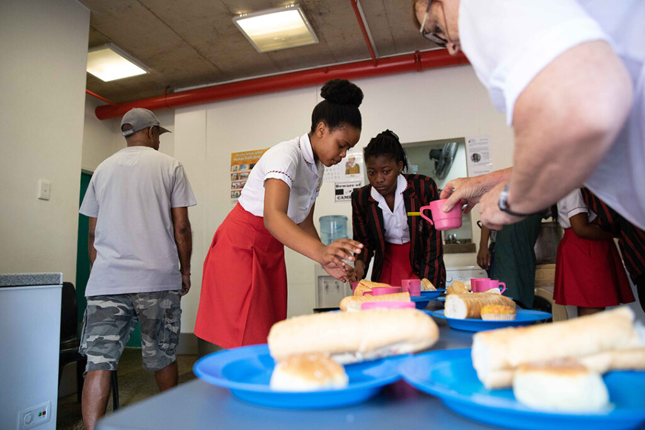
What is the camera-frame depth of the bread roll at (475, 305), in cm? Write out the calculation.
Opposite edges: (444, 306), (515, 304)
Physical size across the view ≈ 16.6 cm
Apparent size = sqrt((515 - 444)^2 + (306 - 304)^2) = 71 px
Focal length ≈ 420 px
Depth = focal length * physical size / apparent size = 420 * 16.6 / 71 = 98.2 cm
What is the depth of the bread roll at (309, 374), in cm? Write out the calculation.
Opposite edges: (270, 379), (346, 374)
Physical size across the view ≈ 8.1 cm
Apparent size = sqrt((346 - 270)^2 + (379 - 374)^2) = 76 px
Depth = focal length * physical size / apparent size = 420 * 8.1 / 76 = 44.8 cm
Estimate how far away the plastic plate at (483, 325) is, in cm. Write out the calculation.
Opposite edges: (432, 315), (552, 316)
Physical size across the view ≈ 26.8 cm
Apparent size = sqrt((552 - 432)^2 + (316 - 315)^2) = 120 px
Depth = focal length * physical size / apparent size = 420 * 26.8 / 120 = 93.8 cm
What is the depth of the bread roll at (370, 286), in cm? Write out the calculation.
Opposite edges: (354, 288), (391, 286)
Physical size across the view ≈ 12.1 cm
Apparent size = sqrt((391 - 354)^2 + (288 - 286)^2) = 37 px
Depth = focal length * physical size / apparent size = 420 * 12.1 / 37 = 137.4 cm
